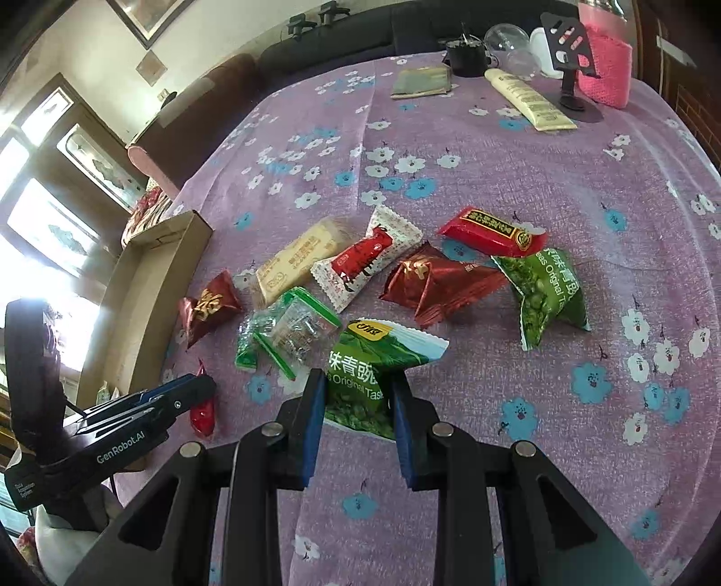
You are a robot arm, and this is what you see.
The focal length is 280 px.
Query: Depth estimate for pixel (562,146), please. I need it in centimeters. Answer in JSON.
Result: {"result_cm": 17}
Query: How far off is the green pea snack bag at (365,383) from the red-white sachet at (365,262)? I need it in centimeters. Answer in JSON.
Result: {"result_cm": 9}
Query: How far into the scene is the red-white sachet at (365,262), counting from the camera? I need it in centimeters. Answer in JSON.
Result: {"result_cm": 17}
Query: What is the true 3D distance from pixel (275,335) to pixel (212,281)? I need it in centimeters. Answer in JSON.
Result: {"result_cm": 10}
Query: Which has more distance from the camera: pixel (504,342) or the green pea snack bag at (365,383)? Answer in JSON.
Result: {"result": "pixel (504,342)"}
